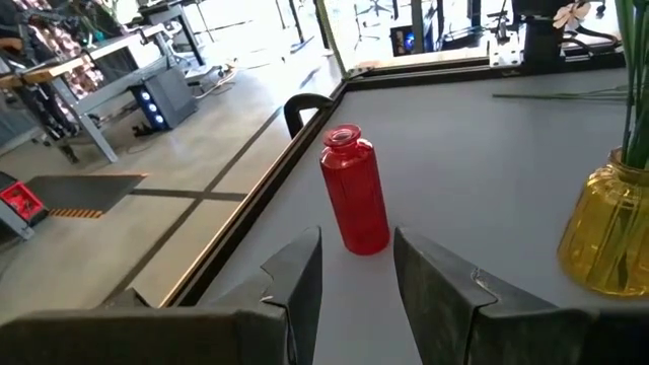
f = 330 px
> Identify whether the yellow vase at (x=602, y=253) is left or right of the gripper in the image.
right
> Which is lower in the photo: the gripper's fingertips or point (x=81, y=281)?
point (x=81, y=281)
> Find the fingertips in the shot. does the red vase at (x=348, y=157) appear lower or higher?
higher
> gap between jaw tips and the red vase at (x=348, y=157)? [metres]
0.185m
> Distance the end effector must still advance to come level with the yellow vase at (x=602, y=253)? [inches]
4.6in
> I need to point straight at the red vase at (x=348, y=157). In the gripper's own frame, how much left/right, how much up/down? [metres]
right 0.007m, then down 0.020m
